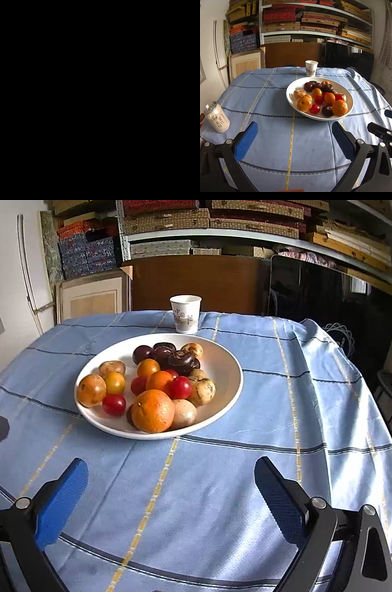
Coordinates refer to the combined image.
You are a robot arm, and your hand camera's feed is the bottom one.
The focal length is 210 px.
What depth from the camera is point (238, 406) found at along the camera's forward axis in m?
0.30

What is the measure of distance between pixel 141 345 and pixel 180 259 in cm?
103.7

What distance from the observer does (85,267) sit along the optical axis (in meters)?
1.21

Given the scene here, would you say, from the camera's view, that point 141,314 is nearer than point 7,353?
Yes

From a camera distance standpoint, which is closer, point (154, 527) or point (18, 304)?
point (154, 527)

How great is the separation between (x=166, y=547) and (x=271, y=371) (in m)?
0.33

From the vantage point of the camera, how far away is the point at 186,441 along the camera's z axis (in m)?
0.26

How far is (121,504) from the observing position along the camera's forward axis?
7.44 inches

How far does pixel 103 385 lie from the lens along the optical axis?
25.9 centimetres

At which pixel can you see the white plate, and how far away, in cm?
(225,359), 34.9 cm

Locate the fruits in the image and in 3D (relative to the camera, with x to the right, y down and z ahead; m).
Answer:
(154,383), at (-0.053, -0.016, 0.262)

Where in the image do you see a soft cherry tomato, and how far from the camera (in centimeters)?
(114, 405), 26.0 centimeters

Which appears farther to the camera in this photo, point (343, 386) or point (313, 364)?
point (313, 364)

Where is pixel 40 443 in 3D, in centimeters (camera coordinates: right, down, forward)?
(-22.8, 7.0, 23.9)

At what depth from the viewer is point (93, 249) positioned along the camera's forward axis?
1121 millimetres

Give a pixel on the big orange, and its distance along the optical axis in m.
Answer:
(153, 411), 0.206 m

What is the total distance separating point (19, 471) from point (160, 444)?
0.21 metres

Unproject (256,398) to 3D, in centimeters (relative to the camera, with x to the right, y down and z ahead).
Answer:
(9.5, 0.3, 31.9)

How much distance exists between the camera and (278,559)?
144 millimetres

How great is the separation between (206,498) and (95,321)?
62.5 centimetres

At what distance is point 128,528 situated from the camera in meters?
0.17
